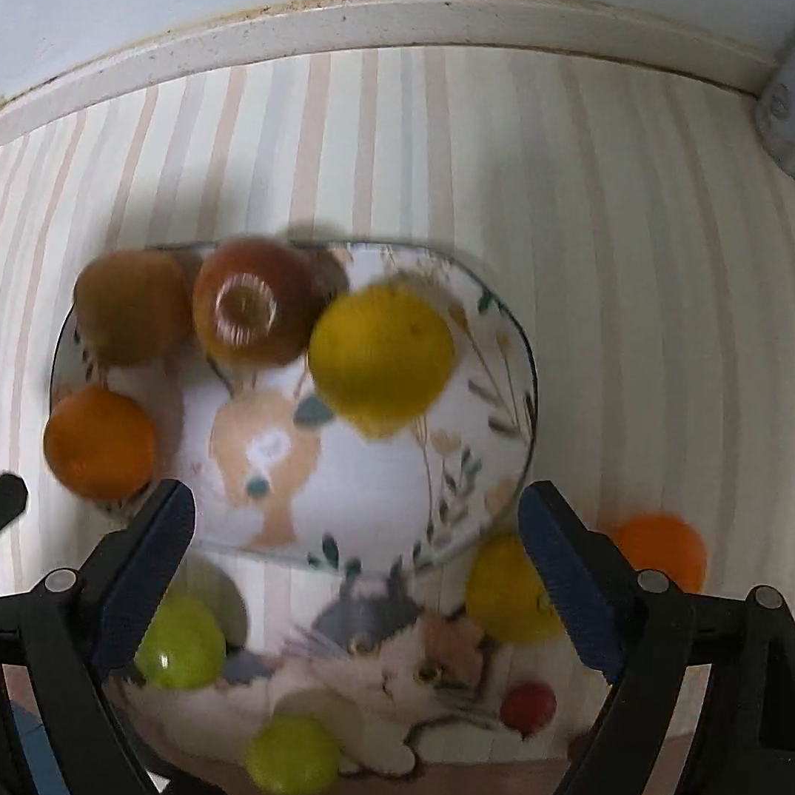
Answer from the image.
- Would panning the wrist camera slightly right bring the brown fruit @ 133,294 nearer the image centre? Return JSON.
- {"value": "no"}
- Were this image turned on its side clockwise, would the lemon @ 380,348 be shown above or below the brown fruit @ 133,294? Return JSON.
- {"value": "below"}
